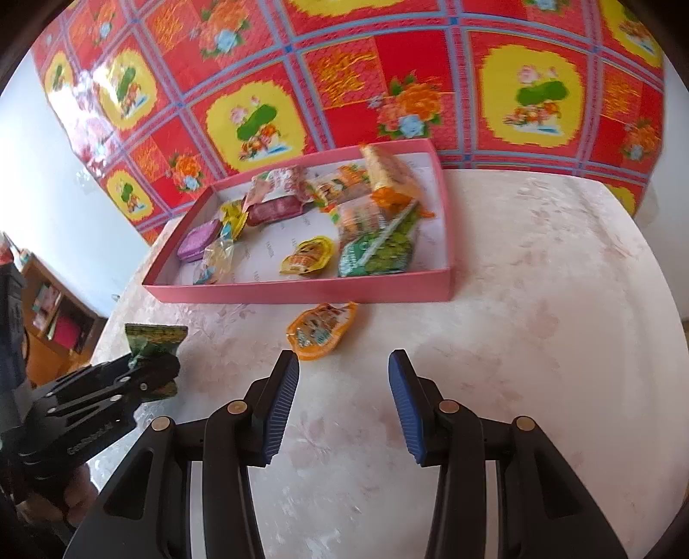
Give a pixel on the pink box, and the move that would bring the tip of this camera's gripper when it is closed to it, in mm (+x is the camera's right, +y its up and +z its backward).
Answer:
(302, 290), offset (-28, 35, -32)

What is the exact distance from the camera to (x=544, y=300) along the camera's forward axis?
0.430 ft

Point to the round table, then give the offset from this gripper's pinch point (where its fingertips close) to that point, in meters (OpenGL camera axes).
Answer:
(538, 323), offset (0.114, 0.016, 0.003)

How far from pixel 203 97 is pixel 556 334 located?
374 mm

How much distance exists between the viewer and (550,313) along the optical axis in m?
0.125

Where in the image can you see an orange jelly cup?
(321, 329)

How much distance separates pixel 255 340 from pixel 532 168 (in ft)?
1.037

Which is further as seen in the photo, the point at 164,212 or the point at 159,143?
the point at 164,212

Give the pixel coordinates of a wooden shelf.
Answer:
[56,310]

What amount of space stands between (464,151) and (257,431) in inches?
11.08

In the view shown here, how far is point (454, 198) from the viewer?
0.209 meters

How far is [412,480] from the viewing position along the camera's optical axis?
0.100m

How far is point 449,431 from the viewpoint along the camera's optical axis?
0.064m

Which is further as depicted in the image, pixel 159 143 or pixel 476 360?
pixel 159 143

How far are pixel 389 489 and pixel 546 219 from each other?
0.218m

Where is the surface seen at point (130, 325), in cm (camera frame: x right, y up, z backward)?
(-16.1, -2.8, -14.9)

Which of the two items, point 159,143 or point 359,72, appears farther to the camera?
point 159,143

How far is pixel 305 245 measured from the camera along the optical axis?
19.1 cm

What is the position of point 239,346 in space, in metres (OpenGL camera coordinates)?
(-0.075, -0.042, -0.175)

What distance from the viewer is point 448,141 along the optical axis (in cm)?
22.0

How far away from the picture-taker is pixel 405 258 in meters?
0.135
